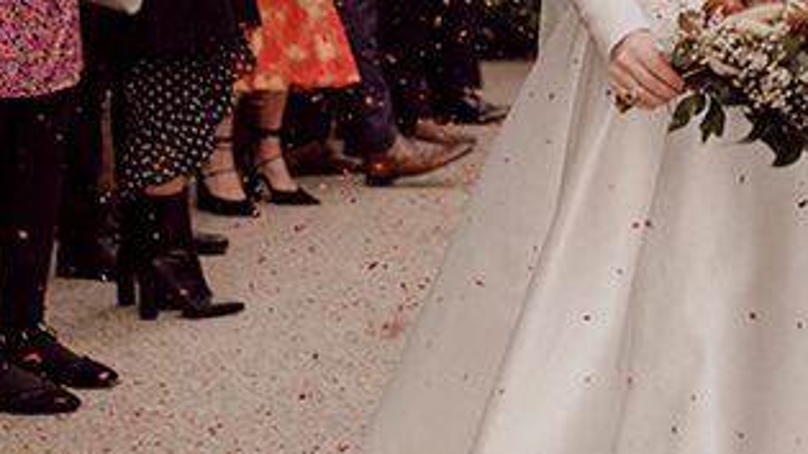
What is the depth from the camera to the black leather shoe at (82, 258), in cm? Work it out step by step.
Edge pixels: (55, 261), (116, 261)
Real size across the view ≈ 18.6 cm
Size in the image = 116 - 55 = 61 px
Focal length ≈ 2260 px
Distance from the camera = focal length * real size / size in the image = 2260 * 18.6 / 61 = 689.1 cm
